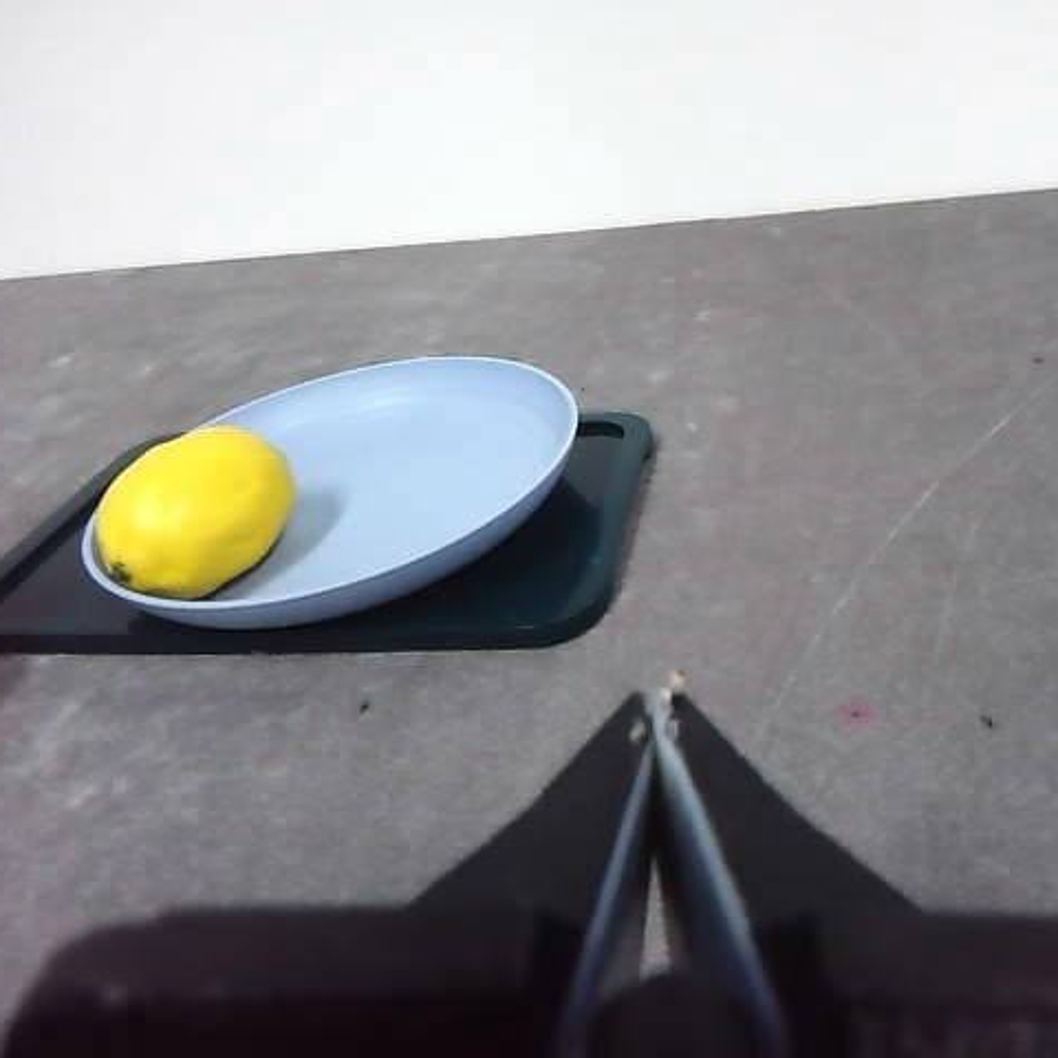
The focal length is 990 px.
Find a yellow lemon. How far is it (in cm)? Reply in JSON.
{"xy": [195, 508], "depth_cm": 35.5}
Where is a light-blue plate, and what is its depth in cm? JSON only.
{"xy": [430, 452], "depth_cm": 44.9}
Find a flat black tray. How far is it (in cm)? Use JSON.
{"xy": [576, 578], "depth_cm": 36.7}
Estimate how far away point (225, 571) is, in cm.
36.7
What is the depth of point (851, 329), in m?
0.54
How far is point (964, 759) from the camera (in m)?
0.28
